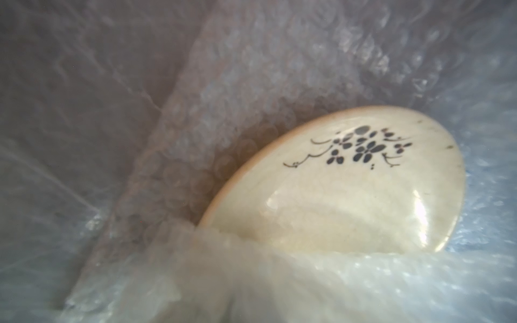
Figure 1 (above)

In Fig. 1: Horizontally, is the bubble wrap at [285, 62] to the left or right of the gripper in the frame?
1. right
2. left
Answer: 1. right
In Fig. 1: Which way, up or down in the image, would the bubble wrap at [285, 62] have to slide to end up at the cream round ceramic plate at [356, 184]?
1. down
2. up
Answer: 1. down
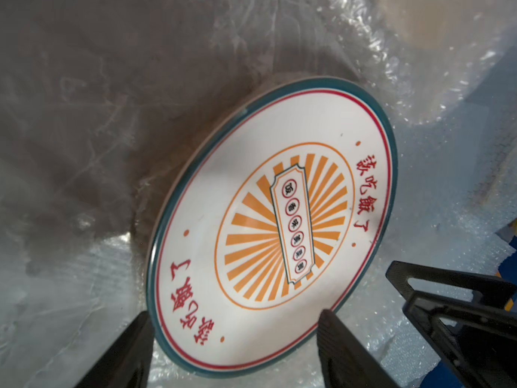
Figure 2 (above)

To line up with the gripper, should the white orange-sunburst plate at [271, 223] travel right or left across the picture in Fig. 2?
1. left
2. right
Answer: 1. left
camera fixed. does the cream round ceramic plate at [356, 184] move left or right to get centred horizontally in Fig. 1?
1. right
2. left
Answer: 2. left
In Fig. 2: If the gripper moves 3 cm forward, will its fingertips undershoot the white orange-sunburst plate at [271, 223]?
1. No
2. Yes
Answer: 2. Yes
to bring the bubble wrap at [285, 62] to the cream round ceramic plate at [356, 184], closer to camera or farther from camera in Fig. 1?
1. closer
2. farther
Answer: 2. farther
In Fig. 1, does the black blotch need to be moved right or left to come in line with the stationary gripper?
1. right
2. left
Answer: 2. left
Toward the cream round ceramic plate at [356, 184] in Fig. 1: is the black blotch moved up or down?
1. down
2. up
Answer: 1. down
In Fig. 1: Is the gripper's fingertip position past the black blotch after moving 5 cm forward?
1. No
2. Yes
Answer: 2. Yes
